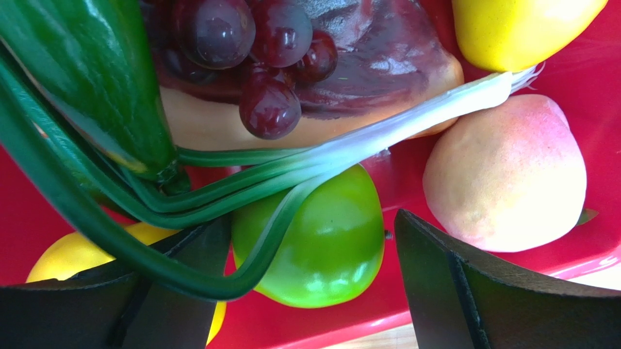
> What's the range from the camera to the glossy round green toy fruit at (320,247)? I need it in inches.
Relative to the camera, the glossy round green toy fruit at (320,247) sits at a depth of 5.1 inches.
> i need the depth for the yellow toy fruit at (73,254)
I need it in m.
The yellow toy fruit at (73,254) lies at roughly 0.131 meters from the camera.
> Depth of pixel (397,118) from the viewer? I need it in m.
The depth of pixel (397,118) is 0.134 meters.
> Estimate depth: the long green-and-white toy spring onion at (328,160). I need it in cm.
The camera sees the long green-and-white toy spring onion at (328,160) at a depth of 12.5 centimeters.
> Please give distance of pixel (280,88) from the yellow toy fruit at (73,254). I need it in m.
From pixel (280,88) to the yellow toy fruit at (73,254) it is 0.113 meters.
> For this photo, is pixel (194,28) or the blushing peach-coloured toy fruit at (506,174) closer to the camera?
Looking at pixel (194,28) and the blushing peach-coloured toy fruit at (506,174), the camera sits closer to pixel (194,28).
